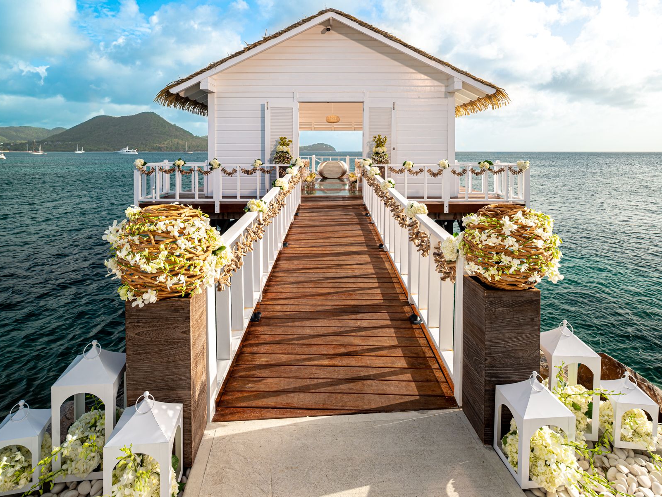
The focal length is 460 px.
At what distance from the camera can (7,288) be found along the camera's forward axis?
14.0 m

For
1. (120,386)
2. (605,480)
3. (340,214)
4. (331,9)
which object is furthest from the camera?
(331,9)

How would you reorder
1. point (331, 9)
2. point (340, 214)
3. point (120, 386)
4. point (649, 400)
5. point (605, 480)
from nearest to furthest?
point (605, 480) < point (649, 400) < point (120, 386) < point (340, 214) < point (331, 9)

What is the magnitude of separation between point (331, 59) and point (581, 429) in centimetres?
1232

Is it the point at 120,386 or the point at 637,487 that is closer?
the point at 637,487

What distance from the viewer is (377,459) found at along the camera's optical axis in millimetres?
2706

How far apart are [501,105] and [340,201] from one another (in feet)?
19.4

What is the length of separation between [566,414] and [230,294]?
10.3 ft

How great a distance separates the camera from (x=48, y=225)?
1019 inches

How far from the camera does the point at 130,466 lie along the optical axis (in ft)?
7.37

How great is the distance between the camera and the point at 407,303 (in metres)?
5.28

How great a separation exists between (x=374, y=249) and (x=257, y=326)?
10.9 feet

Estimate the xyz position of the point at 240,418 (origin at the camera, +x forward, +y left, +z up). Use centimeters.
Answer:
(315, 62, -115)

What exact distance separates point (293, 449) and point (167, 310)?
3.70ft

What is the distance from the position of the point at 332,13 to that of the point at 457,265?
443 inches

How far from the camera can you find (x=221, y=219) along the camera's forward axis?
477 inches

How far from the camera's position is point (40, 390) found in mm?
8088

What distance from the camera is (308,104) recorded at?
53.6 feet

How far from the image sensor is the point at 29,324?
11.2 m

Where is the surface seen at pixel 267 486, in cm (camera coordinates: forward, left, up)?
(250, 34, -128)

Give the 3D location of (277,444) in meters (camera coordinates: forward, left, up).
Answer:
(2.85, 0.33, -1.21)

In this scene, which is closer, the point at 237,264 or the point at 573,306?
the point at 237,264

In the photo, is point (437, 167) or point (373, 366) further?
point (437, 167)
